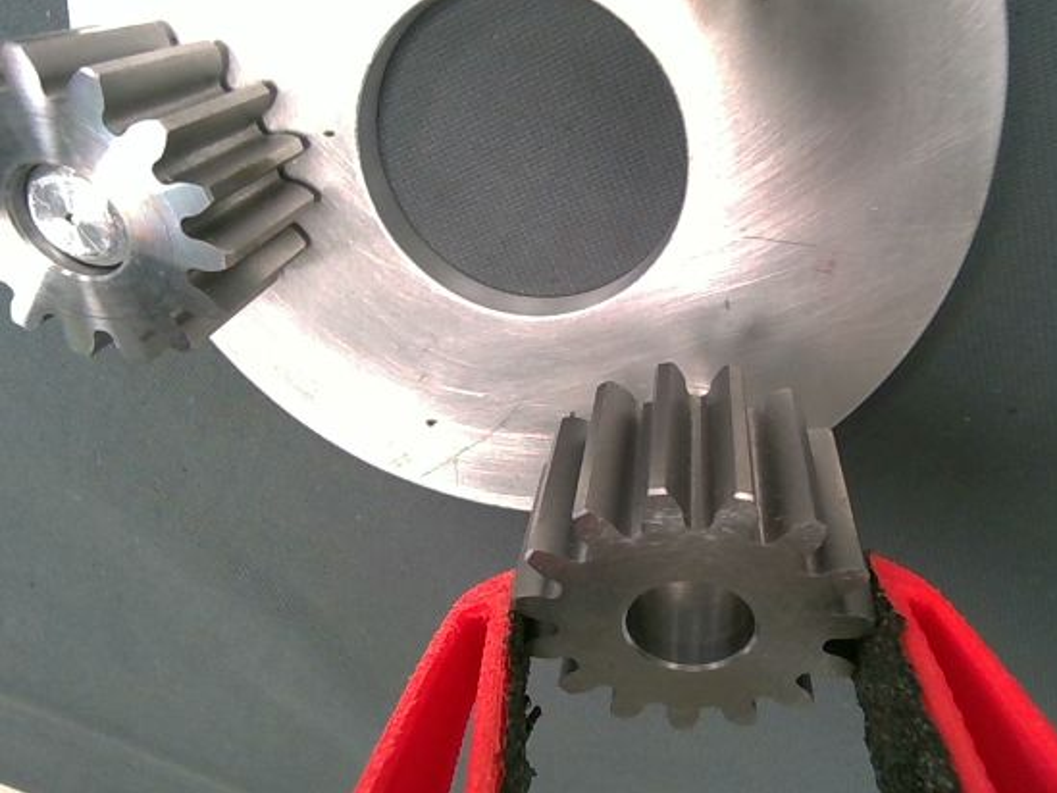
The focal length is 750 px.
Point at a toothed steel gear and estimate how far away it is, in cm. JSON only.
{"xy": [151, 210], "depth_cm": 9.5}
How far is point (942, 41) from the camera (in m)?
0.10
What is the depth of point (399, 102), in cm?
11.9
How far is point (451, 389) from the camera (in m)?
0.14
